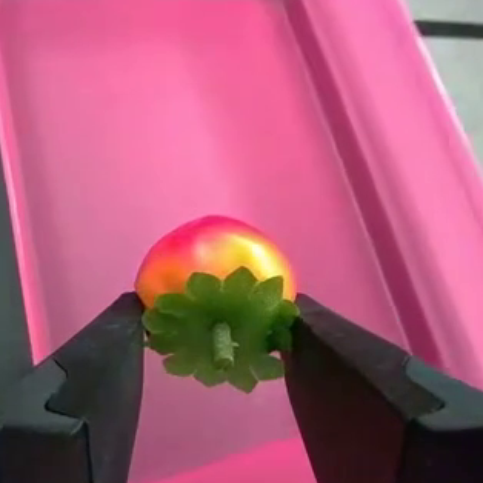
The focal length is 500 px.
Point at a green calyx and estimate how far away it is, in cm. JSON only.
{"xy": [217, 325], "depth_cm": 9.5}
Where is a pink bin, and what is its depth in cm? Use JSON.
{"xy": [214, 86], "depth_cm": 26.4}
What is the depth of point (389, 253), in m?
0.251
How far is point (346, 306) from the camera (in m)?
0.241
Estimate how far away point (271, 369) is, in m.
0.097
